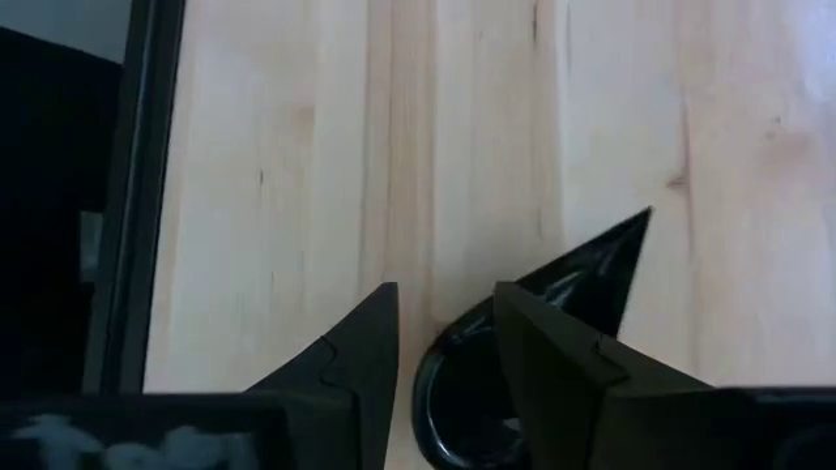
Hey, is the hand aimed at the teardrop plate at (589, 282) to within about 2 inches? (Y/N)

Y

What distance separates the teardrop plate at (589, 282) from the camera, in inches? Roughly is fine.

5

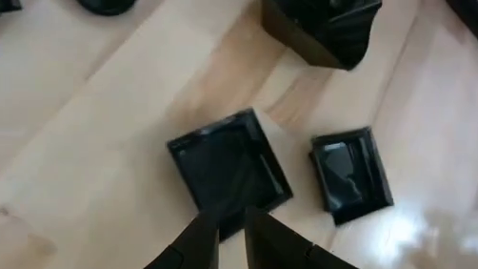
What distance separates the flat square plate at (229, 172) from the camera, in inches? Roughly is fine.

7

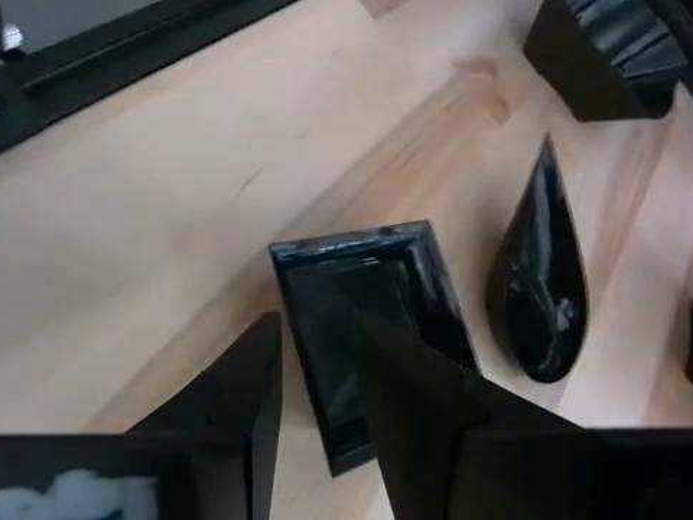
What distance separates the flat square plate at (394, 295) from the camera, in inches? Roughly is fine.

6

